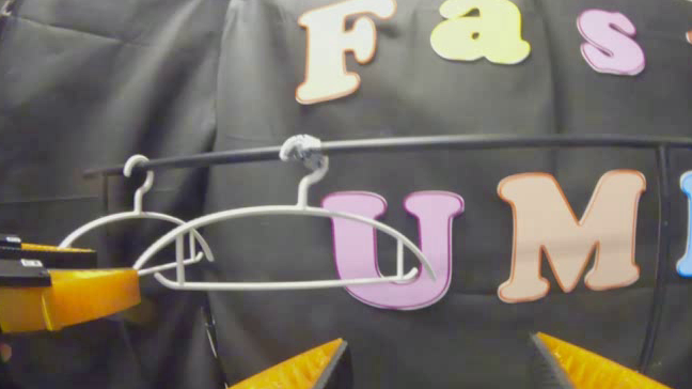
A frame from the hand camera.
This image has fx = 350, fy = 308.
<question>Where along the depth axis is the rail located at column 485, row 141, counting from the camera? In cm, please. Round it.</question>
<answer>36 centimetres</answer>
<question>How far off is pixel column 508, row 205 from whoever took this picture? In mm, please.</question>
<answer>650 millimetres</answer>
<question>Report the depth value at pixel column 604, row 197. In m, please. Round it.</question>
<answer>0.58 metres</answer>
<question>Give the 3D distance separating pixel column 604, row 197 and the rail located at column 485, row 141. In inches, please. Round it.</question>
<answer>18 inches</answer>
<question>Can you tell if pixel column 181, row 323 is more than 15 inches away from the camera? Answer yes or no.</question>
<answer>yes</answer>
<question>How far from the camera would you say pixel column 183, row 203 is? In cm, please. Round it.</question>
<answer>68 centimetres</answer>
